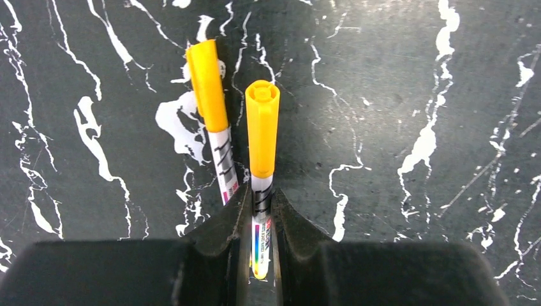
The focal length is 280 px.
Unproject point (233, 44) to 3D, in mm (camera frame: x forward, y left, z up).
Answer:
(124, 14, 50)

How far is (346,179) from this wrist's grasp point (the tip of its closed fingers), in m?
0.048

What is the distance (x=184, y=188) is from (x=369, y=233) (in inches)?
4.60

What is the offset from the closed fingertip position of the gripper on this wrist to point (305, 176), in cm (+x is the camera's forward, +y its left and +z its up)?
(0.6, -2.4, 0.7)

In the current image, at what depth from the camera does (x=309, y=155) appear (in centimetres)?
14.8

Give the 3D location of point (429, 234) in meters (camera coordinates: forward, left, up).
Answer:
(0.169, -0.101, -0.049)

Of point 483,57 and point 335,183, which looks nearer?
point 483,57

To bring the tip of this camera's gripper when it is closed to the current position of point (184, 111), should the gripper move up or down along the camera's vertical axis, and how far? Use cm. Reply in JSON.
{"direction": "up", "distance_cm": 4.1}

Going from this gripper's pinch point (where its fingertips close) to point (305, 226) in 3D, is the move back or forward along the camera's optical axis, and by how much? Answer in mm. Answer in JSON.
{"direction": "back", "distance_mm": 62}

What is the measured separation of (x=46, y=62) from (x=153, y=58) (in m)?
0.055

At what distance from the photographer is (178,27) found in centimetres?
12.2

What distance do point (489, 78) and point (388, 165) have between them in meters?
0.059

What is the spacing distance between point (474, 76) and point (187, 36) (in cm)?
13.1

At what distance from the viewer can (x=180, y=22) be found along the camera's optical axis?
12.1 centimetres

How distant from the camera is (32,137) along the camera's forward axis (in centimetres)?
15.5

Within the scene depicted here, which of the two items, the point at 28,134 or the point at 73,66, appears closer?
the point at 73,66

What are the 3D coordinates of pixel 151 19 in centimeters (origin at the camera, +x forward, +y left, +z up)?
(12.1, 5.0, 6.0)

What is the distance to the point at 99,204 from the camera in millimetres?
176

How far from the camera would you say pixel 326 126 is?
14.0 cm

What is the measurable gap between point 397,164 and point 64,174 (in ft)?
0.639

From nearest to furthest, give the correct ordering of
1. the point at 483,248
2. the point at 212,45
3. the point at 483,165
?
the point at 212,45
the point at 483,165
the point at 483,248

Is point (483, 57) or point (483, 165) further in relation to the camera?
point (483, 165)

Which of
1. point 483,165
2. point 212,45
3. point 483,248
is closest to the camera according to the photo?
point 212,45

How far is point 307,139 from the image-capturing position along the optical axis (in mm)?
144

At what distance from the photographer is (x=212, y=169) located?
157 mm

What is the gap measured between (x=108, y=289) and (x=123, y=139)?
5.45 inches

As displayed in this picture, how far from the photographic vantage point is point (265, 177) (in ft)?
0.406
